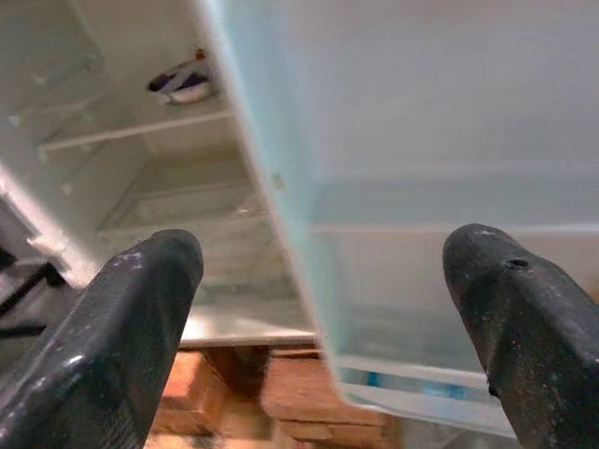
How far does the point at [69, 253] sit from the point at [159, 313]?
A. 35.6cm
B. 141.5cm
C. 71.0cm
C. 71.0cm
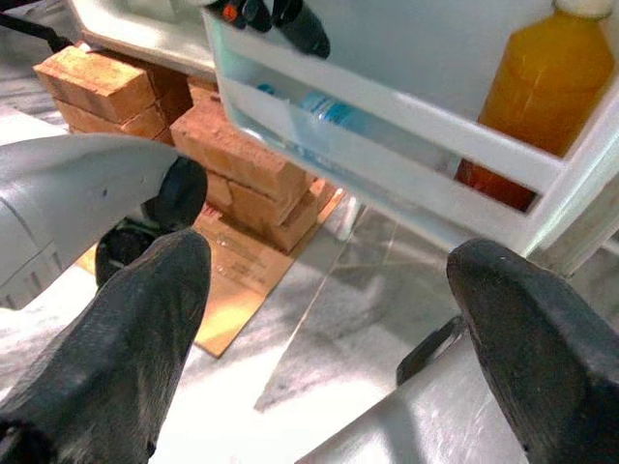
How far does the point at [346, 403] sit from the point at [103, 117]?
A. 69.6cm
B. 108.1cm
A. 69.6cm
